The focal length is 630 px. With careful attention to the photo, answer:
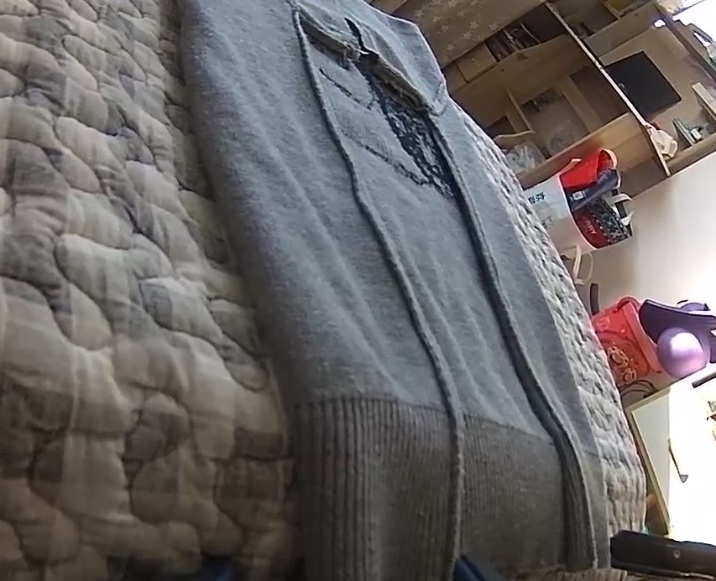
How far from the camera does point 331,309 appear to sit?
0.574 feet

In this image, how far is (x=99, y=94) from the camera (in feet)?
0.558

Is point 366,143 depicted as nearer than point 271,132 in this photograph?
No

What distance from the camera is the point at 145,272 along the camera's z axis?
145 mm

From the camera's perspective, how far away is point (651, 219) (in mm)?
2088

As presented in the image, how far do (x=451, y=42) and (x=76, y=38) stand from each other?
2.536 metres

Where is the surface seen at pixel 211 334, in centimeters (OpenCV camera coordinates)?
(-3.6, 1.0, 15.1)

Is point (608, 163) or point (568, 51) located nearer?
point (608, 163)

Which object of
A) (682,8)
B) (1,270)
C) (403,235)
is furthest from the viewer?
(682,8)

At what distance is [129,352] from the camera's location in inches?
4.93

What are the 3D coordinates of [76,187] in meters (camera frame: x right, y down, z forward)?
(-0.067, -0.028, 0.141)

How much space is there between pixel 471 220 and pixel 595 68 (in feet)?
7.802

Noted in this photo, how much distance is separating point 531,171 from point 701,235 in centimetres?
64.5

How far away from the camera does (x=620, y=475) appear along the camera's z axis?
1.370 ft

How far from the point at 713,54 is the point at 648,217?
0.879 metres

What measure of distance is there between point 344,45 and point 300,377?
10.96 inches

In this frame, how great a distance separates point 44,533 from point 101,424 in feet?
0.079

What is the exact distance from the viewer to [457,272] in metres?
0.319

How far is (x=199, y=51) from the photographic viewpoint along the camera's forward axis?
225 millimetres

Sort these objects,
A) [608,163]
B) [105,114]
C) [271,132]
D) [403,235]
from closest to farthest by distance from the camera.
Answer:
[105,114] → [271,132] → [403,235] → [608,163]

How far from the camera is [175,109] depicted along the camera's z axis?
0.213m

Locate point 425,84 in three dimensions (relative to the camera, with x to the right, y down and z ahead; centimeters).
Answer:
(5.6, -17.3, 50.1)

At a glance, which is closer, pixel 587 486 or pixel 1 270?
pixel 1 270
